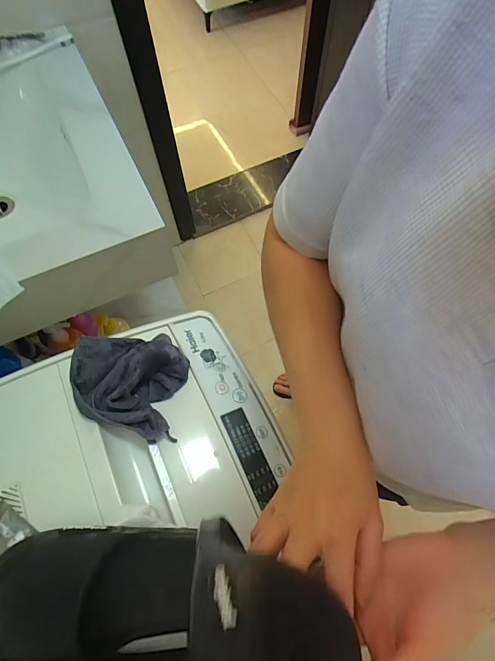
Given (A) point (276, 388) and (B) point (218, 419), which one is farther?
(A) point (276, 388)

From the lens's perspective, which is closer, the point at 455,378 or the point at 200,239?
the point at 455,378

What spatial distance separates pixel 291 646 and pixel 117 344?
1.332 feet

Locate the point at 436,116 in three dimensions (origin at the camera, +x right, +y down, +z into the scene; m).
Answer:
(0.097, -0.109, 0.191)

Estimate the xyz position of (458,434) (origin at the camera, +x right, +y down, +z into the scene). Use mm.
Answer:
(127, 62, 225)

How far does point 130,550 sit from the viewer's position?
41.6cm

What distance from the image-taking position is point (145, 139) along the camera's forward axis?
1.185m

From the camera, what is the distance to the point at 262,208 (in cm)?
175.1

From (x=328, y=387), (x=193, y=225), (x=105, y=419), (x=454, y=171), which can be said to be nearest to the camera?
(x=454, y=171)

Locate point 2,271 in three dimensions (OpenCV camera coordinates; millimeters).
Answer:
(-376, -91, 586)

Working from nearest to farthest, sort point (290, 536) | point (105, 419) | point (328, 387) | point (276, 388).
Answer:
point (290, 536) < point (328, 387) < point (105, 419) < point (276, 388)

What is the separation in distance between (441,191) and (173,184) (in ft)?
4.488

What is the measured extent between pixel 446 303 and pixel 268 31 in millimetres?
2710

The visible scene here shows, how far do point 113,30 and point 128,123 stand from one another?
0.750 feet

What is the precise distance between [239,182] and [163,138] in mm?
591

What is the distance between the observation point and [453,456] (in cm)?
23.4

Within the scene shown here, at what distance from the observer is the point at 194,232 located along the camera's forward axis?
1667 mm

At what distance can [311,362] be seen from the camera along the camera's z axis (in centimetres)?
35.3

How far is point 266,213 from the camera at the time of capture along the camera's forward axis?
5.703 ft

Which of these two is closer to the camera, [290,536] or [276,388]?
[290,536]

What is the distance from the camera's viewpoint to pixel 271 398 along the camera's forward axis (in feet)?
4.825

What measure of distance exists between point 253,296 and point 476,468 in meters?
1.493

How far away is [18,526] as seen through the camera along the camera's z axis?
17.48 inches
